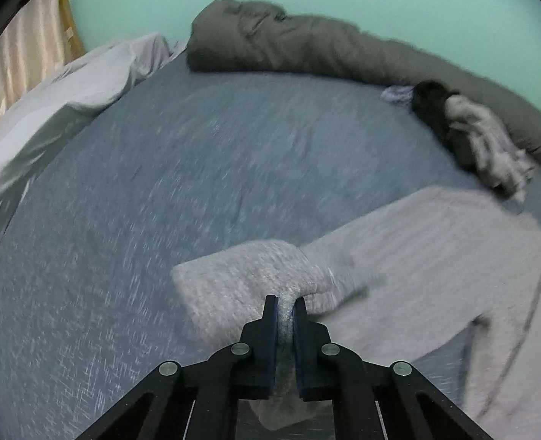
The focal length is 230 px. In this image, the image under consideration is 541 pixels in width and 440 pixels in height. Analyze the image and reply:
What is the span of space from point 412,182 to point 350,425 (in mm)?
373

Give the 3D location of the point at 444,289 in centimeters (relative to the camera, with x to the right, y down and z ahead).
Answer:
(21.0, 8.0, 21.9)

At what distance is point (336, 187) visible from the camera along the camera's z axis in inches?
12.33

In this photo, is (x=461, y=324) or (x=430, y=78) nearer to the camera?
(x=461, y=324)

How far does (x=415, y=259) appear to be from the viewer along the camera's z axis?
245 mm

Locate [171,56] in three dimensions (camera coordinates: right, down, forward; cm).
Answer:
(-41.5, -68.3, 74.1)

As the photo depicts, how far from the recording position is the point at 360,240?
261 millimetres

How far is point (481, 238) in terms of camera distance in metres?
0.254

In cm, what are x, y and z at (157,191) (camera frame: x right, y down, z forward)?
(-15.7, -4.2, 30.2)

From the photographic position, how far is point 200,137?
1.246 ft

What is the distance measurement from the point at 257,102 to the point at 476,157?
49.2cm

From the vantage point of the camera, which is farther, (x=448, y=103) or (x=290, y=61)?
(x=290, y=61)

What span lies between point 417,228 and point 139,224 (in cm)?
36.4

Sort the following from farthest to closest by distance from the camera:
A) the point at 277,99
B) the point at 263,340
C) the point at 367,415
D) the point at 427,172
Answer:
the point at 277,99 > the point at 427,172 > the point at 263,340 > the point at 367,415

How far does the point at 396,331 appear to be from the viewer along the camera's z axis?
0.632 feet

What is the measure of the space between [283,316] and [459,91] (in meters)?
0.849

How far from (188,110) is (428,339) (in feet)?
1.847

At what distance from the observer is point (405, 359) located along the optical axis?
6.88 inches

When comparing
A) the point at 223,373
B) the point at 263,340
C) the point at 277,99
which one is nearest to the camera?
the point at 223,373

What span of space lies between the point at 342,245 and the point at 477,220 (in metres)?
0.257

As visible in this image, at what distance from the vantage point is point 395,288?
0.729 ft

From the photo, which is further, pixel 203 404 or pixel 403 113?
pixel 403 113

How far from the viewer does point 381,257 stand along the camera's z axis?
246 mm
